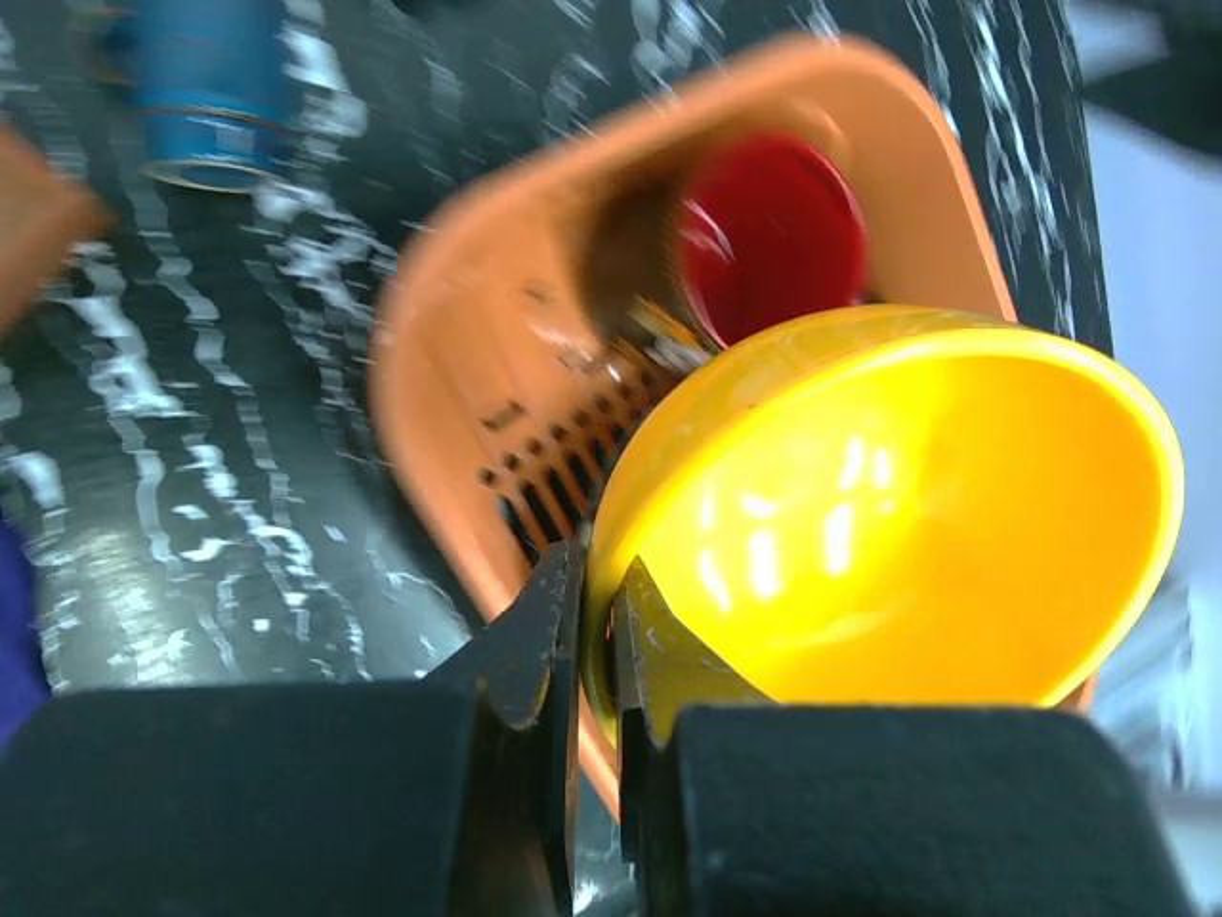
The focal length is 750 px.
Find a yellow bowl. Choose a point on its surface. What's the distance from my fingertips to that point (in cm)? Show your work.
Where the fingertips would meet: pixel (604, 562), depth ≈ 14.9 cm
Yellow bowl: pixel (892, 505), depth ≈ 17.1 cm
Forward = object depth - fingertip depth = 17.1 - 14.9 = 2.2 cm
Right of the fingertips ≈ 6.6 cm
Down from the fingertips ≈ -1.0 cm
Distance = √(forward² + right² + down²) = √(2.2² + 6.6² + (-1.0)²) = 7.0 cm
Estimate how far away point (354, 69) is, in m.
0.379
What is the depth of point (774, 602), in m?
0.175
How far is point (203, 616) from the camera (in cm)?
37.7
